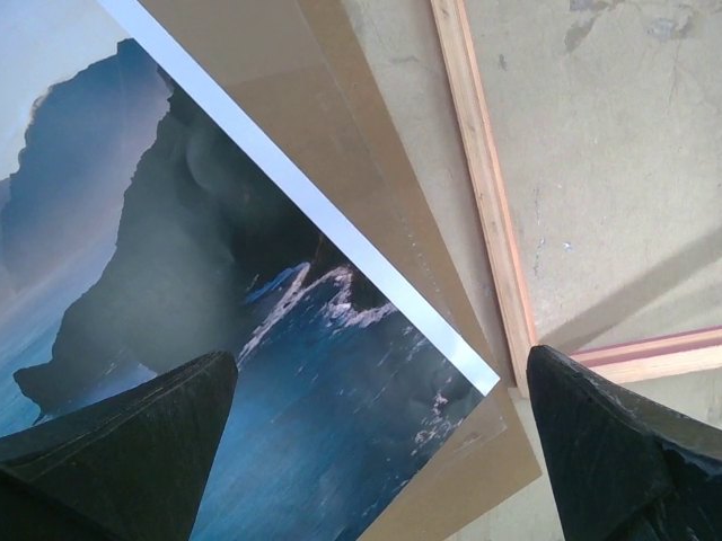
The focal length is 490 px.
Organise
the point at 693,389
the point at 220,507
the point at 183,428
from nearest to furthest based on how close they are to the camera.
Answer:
the point at 183,428
the point at 220,507
the point at 693,389

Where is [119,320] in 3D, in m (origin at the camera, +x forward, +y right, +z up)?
(0.284, -0.134, -0.028)

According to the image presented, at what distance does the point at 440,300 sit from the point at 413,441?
0.318ft

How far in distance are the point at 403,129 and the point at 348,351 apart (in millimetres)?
147

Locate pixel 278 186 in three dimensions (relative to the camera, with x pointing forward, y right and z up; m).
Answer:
(0.296, -0.048, 0.050)

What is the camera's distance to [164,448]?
0.107 meters

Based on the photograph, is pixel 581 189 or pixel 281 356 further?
pixel 581 189

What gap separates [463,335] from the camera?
1.075ft

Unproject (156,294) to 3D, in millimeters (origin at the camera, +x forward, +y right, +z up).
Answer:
(287, -115, -14)

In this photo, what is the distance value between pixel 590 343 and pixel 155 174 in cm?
31.7

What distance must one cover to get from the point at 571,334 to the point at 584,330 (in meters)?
0.012

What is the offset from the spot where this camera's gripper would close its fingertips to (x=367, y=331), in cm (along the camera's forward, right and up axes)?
(16.4, -0.2, -1.3)

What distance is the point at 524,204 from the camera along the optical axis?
0.334 meters

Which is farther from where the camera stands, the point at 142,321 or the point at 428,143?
the point at 428,143

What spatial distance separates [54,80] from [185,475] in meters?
0.244

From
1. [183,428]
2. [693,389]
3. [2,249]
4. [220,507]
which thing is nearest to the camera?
[183,428]

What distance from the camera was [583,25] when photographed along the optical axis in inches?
13.18

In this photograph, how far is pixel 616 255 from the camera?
0.353 metres

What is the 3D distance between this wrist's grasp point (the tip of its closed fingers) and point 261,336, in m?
0.166

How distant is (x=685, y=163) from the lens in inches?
14.19

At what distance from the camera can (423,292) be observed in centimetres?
31.9

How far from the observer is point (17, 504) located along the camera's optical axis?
68mm

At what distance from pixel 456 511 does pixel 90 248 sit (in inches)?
11.33

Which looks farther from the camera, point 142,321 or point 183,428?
point 142,321

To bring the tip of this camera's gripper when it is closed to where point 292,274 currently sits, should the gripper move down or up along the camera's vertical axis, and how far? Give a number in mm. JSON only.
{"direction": "up", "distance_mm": 24}

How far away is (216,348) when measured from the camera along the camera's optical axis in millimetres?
295

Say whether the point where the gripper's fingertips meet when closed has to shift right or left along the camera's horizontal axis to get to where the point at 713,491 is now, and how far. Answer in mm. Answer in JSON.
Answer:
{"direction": "right", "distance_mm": 39}
